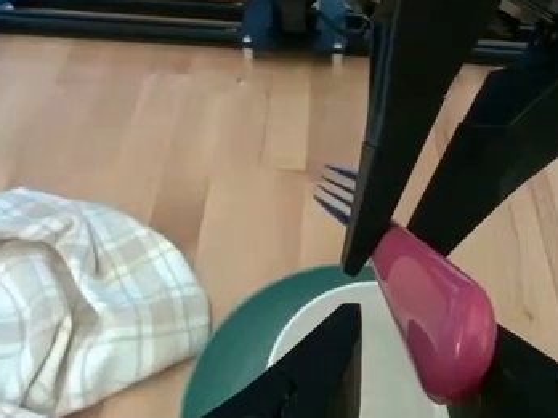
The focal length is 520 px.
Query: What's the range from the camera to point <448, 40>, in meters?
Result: 0.116 meters.
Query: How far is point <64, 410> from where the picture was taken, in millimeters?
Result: Depth: 379 millimeters.
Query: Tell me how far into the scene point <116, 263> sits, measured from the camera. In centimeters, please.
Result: Maybe 44.9 centimeters.
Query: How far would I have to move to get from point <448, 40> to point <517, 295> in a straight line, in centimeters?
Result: 38.5 centimeters or so.
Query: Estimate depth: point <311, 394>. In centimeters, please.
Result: The camera is 6.5 centimeters from point <311, 394>.
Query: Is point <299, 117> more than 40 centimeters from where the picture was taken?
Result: Yes.
